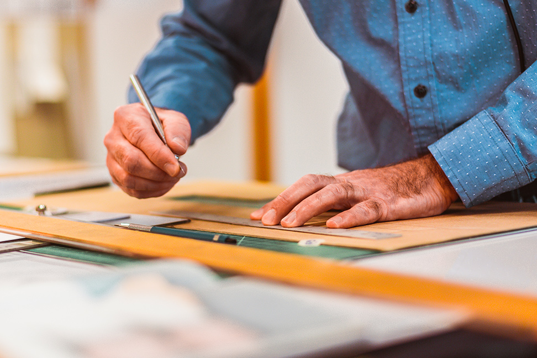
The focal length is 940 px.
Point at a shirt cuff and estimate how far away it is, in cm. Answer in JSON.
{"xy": [479, 160], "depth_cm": 112.1}
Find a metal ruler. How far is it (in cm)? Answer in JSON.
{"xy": [278, 227], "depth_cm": 104.7}
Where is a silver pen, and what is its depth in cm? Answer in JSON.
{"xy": [149, 109], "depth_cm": 125.4}
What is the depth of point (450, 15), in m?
1.221
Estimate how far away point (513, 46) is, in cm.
121.7
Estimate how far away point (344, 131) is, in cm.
156.1
